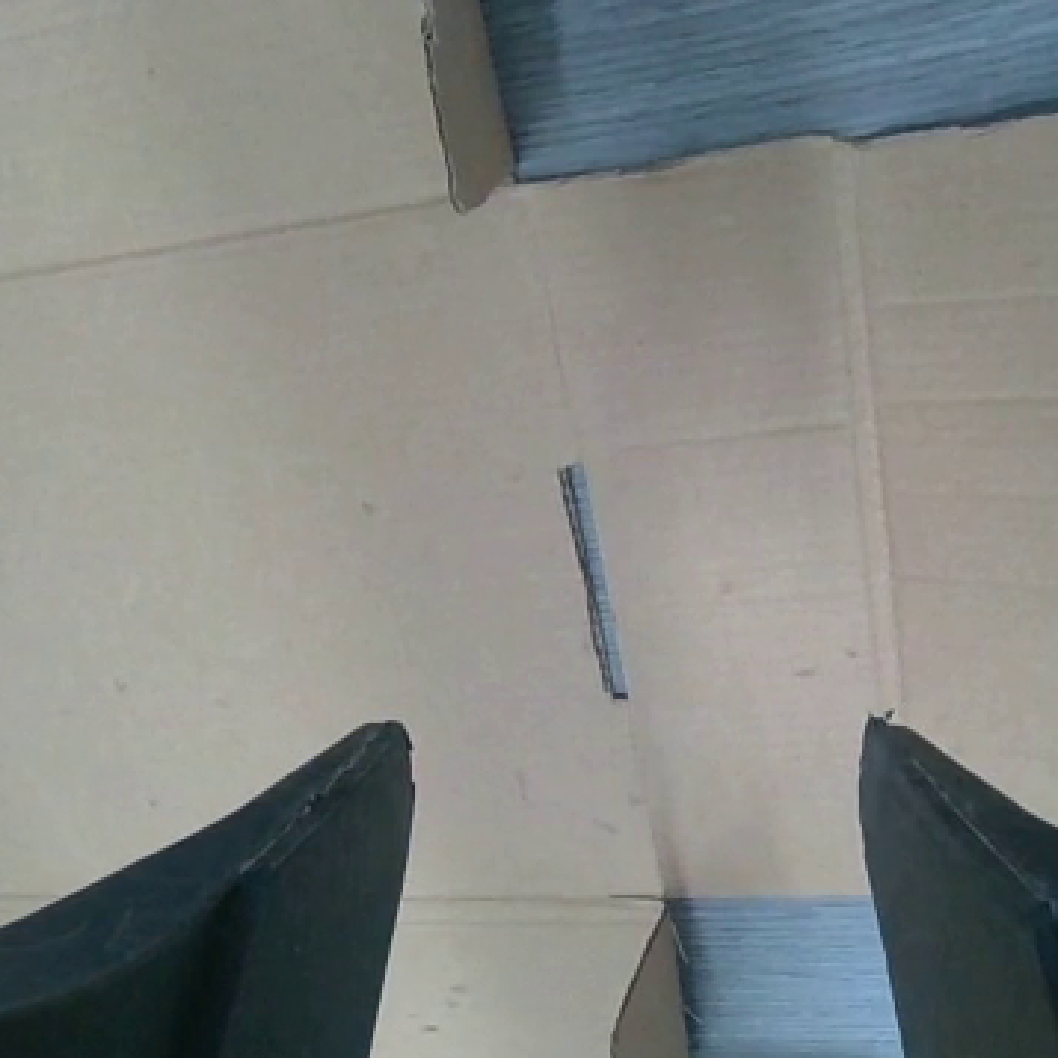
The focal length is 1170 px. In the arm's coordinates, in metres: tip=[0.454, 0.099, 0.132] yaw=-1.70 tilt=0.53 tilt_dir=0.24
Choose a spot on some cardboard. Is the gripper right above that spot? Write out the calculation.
Cardboard: at (146, 407)
Where the gripper would land: (743, 489)
Error right in the image ≈ -0.144 m
Error up in the image ≈ 0.013 m
Image right, in the arm's axes = (cos(yaw), sin(yaw)) = (cos(-1.70), sin(-1.70)) = (-0.129, -0.992)
Image up, in the arm's axes = (-sin(yaw), cos(yaw)) = (0.992, -0.129)
Move = error right × image right + error up × image up = -0.144 × (-0.129, -0.992) + 0.013 × (0.992, -0.129) = (0.031, 0.141) m
New position = tip + move = (0.454, 0.099) + (0.031, 0.141) = (0.485, 0.240) m
Length of the move = √(0.031² + 0.141²) = 0.144 m
Lined up (within 0.02 m)? 0.144 ≥ 0.02, so no
